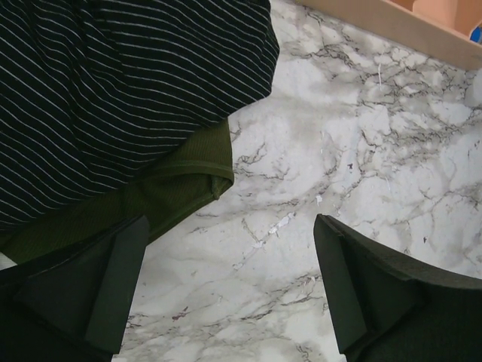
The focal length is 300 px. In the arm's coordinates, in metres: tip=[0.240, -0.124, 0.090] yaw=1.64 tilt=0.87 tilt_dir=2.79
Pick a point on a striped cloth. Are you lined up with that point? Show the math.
Striped cloth: at (109, 82)
Spot straight below the gripper: (190, 201)
Gap right in the picture ≈ -0.052 m
Gap up in the picture ≈ 0.070 m
Picture right, in the arm's axes = (cos(yaw), sin(yaw)) = (cos(1.64), sin(1.64)) = (-0.069, 0.998)
Picture up, in the arm's axes = (-sin(yaw), cos(yaw)) = (-0.998, -0.069)
Move = gap right × picture right + gap up × picture up = -0.052 × (-0.069, 0.998) + 0.070 × (-0.998, -0.069) = (-0.066, -0.057) m
Goal = tip + move = (0.240, -0.124) + (-0.066, -0.057) = (0.174, -0.181) m
Distance to move = √((-0.066)² + (-0.057)²) = 0.087 m
Lined up (within 0.02 m)? 0.087 ≥ 0.02, so no
